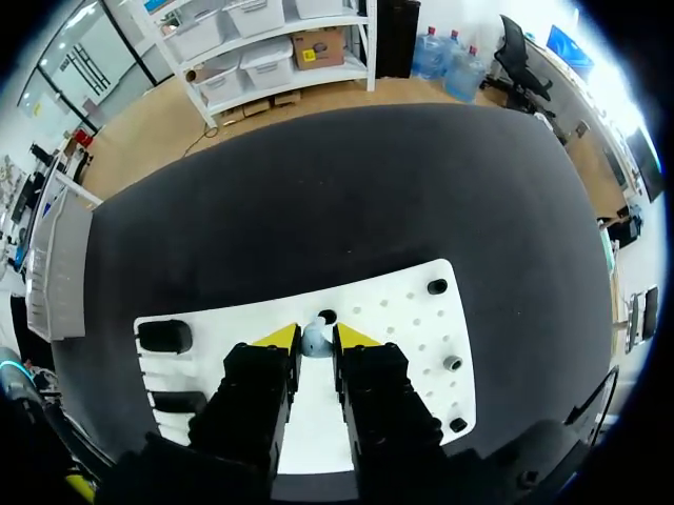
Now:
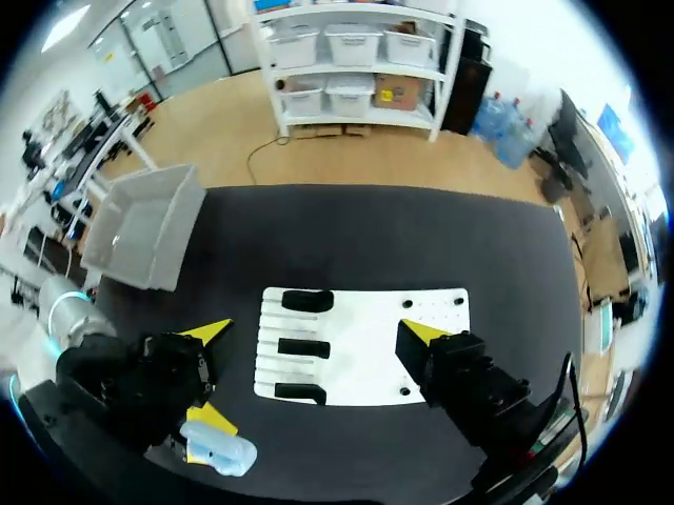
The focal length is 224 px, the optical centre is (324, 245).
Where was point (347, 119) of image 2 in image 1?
[271, 90]
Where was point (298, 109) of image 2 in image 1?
[218, 96]
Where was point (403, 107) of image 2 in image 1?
[331, 63]
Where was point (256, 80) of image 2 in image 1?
[176, 82]
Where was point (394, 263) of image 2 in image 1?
[291, 237]
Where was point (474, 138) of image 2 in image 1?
[417, 79]
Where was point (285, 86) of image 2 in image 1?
[198, 76]
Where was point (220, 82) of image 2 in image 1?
[146, 96]
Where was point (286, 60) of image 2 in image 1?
[191, 49]
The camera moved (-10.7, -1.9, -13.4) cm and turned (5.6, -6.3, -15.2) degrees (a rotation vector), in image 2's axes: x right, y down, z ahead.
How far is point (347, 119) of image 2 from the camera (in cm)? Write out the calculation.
In image 1: (271, 90)
Lens distortion: too large to triangulate
Depth: about 137.3 cm
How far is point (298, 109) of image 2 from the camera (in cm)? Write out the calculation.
In image 1: (218, 96)
Lens distortion: too large to triangulate
Depth: about 136.7 cm
